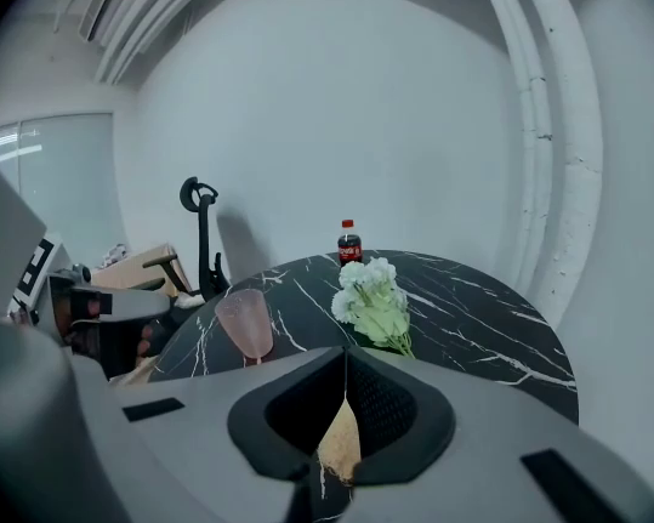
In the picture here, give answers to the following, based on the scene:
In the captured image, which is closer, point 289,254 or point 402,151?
point 402,151

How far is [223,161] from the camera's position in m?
0.985

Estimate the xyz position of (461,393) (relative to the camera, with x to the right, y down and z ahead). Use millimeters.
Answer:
(48, 49, 48)

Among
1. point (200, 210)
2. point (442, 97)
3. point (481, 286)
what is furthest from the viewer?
point (200, 210)

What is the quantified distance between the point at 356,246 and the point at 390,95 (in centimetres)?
69.0

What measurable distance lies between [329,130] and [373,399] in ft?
3.028

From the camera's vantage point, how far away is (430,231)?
0.727 m

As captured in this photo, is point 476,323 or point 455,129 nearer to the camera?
point 476,323

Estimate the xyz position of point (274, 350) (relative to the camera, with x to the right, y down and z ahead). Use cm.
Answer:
(-9.1, 15.2, 29.7)

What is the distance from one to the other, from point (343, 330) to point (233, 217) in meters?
1.098

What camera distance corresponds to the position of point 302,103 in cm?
70.8

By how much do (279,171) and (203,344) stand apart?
33.27 inches

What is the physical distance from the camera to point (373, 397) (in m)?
0.076

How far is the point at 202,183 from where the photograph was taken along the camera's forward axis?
32.94 inches

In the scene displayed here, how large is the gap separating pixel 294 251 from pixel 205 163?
0.860 meters

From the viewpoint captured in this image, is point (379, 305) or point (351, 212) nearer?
point (379, 305)

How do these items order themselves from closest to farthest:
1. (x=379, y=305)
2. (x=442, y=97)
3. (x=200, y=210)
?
(x=379, y=305)
(x=442, y=97)
(x=200, y=210)

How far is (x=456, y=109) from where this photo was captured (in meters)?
0.495

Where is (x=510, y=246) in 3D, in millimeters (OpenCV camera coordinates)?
(823, -63, 596)

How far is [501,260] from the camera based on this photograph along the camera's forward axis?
63.4cm

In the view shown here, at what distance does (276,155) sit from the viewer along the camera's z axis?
33.89 inches

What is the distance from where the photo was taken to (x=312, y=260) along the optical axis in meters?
0.679

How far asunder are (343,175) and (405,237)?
0.400 meters
